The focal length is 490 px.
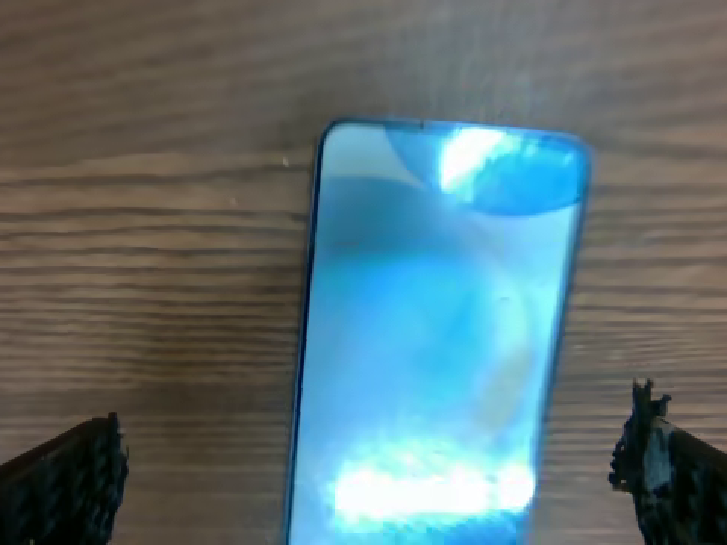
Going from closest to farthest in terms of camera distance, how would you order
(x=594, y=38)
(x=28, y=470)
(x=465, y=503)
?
1. (x=28, y=470)
2. (x=594, y=38)
3. (x=465, y=503)

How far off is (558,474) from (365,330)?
79mm

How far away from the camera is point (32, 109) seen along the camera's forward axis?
0.145 metres

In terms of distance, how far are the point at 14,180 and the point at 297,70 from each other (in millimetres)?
93

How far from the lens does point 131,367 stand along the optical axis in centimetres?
15.7

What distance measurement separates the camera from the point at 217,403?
0.158 m

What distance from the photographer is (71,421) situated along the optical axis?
16.2cm

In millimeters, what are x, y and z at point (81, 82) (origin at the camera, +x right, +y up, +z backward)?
(-83, 56, -143)

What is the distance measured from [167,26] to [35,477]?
12.2 centimetres

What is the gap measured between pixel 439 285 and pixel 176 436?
0.099 meters

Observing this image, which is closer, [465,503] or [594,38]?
[594,38]

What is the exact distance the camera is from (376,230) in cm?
13.8

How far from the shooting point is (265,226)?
0.147 m

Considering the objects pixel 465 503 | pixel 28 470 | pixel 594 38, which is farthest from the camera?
pixel 465 503

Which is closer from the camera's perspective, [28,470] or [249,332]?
[28,470]

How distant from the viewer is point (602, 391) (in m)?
0.150

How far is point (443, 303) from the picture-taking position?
0.461 feet

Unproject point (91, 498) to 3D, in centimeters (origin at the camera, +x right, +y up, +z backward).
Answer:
(-4.5, -3.7, -8.0)

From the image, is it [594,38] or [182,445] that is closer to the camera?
[594,38]

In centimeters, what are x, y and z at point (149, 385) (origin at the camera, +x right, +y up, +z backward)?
(-6.9, -3.6, -15.8)

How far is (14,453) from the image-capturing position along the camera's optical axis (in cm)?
16.5

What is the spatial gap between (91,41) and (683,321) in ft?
0.629

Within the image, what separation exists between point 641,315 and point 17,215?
0.192 m
